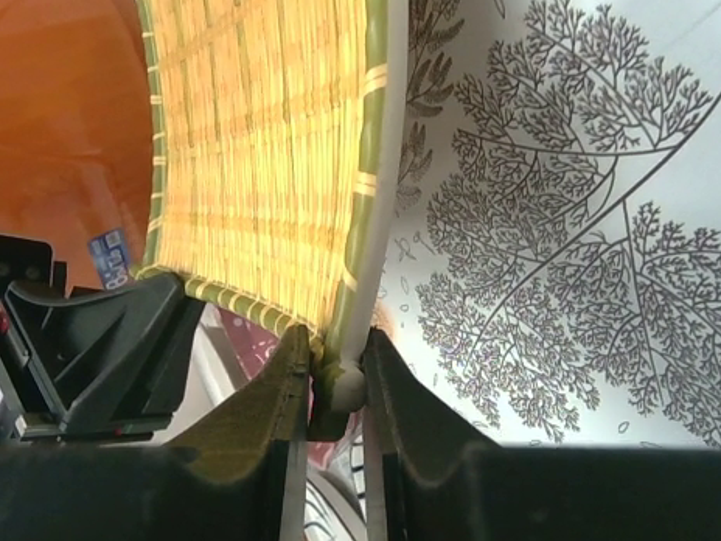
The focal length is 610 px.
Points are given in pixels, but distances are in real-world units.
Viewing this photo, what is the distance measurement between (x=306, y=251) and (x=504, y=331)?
0.069 m

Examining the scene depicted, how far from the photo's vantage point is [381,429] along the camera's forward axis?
8.7 centimetres

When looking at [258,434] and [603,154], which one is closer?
[258,434]

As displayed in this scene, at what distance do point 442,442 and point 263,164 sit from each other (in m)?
0.149

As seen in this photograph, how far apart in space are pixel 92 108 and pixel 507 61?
11.70 inches

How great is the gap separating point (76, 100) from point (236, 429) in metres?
0.336

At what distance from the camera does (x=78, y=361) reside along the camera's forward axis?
28.7 cm

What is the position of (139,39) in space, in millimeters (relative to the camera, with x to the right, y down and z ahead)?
(-135, -141, 366)

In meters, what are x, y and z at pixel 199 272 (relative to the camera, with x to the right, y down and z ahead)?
(-0.069, 0.001, 0.261)

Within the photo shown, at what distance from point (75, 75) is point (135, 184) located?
0.315 ft

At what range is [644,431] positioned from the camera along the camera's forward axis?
15.8cm

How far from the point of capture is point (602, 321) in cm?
15.5

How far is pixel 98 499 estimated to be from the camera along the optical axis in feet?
0.108

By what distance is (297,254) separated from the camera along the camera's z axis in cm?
17.9

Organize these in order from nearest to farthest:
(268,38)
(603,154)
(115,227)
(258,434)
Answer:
(258,434), (603,154), (268,38), (115,227)

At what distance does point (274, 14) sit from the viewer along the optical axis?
0.185 metres

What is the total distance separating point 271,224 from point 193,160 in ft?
0.287

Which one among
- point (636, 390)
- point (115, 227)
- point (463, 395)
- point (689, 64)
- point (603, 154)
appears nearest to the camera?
point (689, 64)

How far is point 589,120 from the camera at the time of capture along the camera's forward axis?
0.436 feet

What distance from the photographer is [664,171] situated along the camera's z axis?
123 mm

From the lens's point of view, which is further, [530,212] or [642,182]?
[530,212]

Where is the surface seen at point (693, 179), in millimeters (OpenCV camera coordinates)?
(64, -17, 118)

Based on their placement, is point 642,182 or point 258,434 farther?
point 642,182
